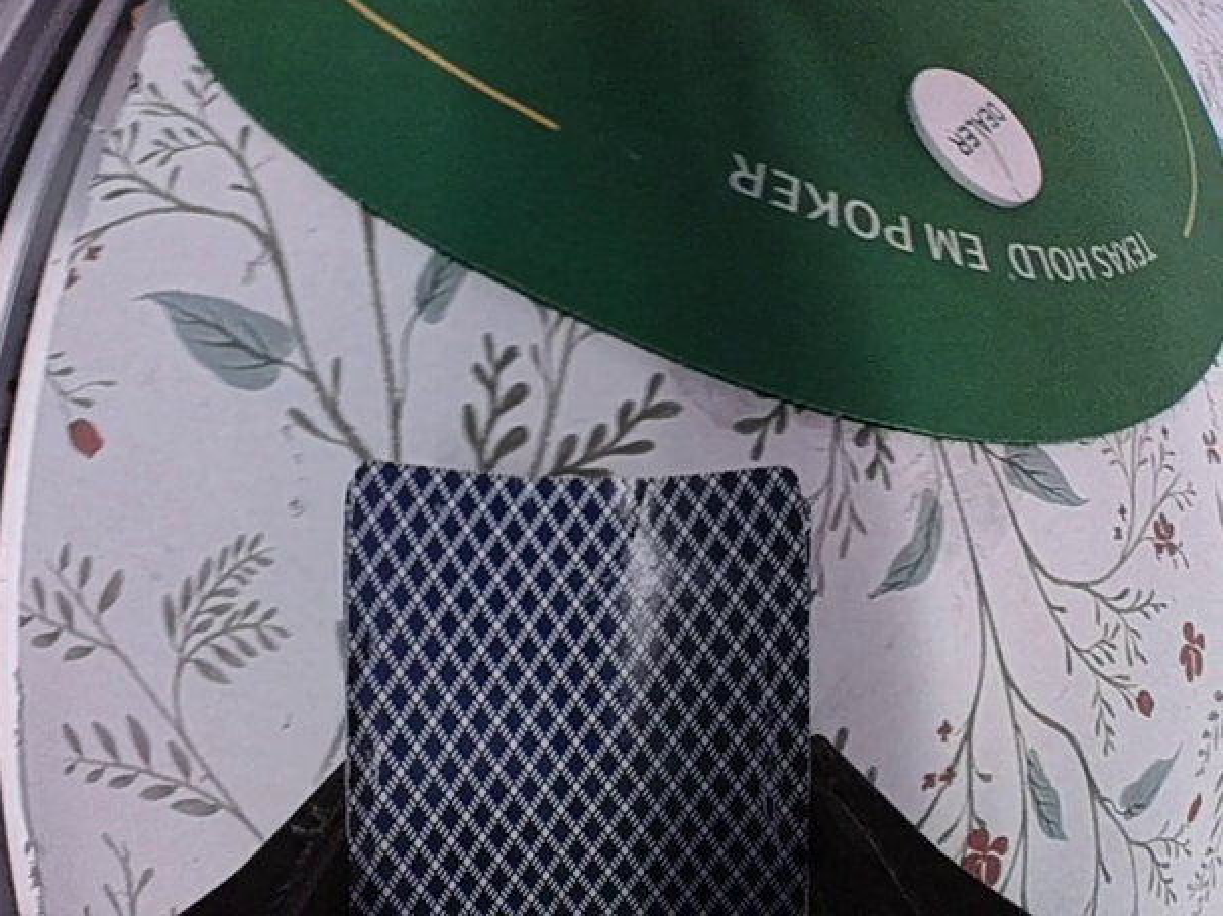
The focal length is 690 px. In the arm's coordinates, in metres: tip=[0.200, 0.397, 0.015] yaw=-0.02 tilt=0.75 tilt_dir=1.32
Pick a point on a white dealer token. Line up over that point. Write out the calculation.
White dealer token: pixel (977, 140)
Where the gripper would land: (589, 779)
Error right in the image ≈ 0.113 m
Error up in the image ≈ 0.142 m
Image right, in the arm's axes = (cos(yaw), sin(yaw)) = (cos(-0.02), sin(-0.02)) = (1.000, -0.020)
Image up, in the arm's axes = (-sin(yaw), cos(yaw)) = (0.020, 1.000)
Move = error right × image right + error up × image up = 0.113 × (1.000, -0.020) + 0.142 × (0.020, 1.000) = (0.116, 0.140) m
Goal = tip + move = (0.200, 0.397) + (0.116, 0.140) = (0.316, 0.537) m
Length of the move = √(0.116² + 0.140²) = 0.182 m
Already lined up (within 0.02 m)? 0.182 ≥ 0.02, so no
